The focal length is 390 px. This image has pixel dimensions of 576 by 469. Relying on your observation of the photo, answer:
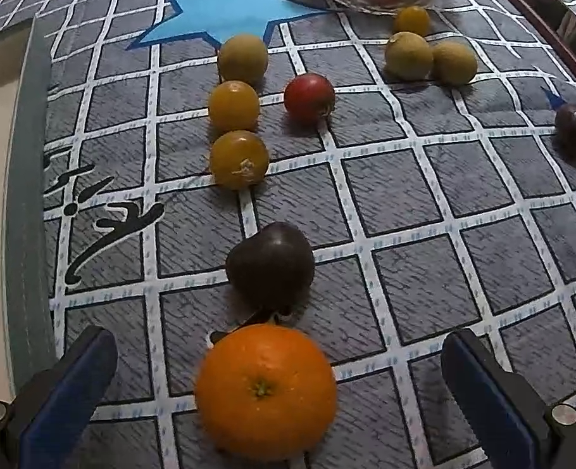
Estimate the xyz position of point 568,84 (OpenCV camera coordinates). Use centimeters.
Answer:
(18.9, -9.7, 19.8)

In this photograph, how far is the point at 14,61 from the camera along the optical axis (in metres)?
0.181

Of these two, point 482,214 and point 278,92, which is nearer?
point 482,214

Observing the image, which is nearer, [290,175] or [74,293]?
[74,293]

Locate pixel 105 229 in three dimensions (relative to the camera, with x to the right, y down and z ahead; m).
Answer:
(-0.072, -0.001, 0.143)

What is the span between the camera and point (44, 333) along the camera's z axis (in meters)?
0.114

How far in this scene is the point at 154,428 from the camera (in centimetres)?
11.0

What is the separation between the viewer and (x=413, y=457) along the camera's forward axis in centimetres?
10.6

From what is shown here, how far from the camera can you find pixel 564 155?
169 mm

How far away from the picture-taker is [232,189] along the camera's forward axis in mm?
151

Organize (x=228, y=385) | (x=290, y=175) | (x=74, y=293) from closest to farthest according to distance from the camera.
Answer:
(x=228, y=385) < (x=74, y=293) < (x=290, y=175)

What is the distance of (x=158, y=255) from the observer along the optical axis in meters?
0.139

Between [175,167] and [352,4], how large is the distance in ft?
0.520

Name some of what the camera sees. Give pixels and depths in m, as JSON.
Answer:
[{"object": "green fruit", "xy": [243, 58], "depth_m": 0.171}, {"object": "orange", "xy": [265, 391], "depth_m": 0.089}, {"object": "dark plum", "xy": [270, 269], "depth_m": 0.119}]

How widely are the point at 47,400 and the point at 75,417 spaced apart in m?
0.012

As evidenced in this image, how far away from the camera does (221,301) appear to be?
0.433 feet

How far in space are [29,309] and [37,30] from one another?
17.6 cm

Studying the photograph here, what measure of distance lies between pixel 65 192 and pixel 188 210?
0.060 metres
